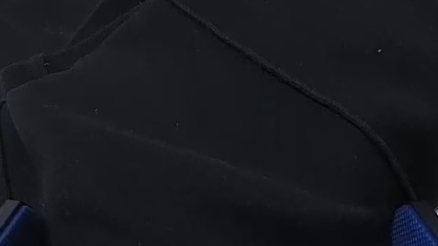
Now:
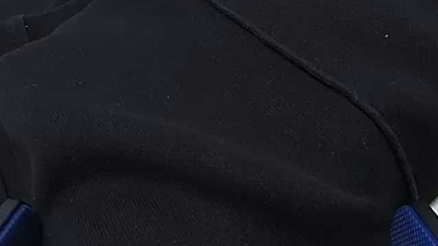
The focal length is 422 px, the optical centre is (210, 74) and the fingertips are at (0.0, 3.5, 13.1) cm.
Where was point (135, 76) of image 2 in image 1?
[145, 111]
